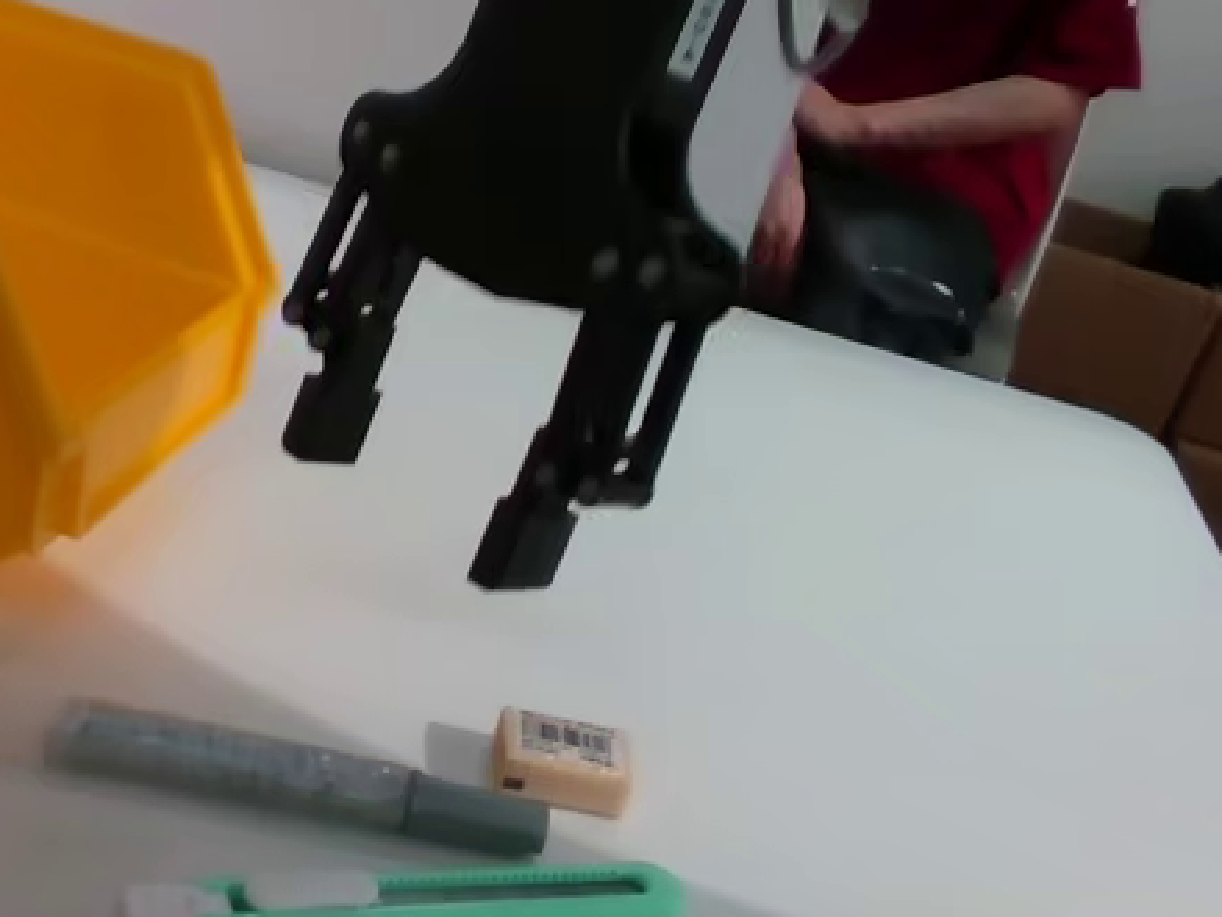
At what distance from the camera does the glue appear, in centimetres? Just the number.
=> 37.5
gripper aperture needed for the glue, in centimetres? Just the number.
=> 1.6
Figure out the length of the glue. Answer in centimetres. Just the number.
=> 11.2
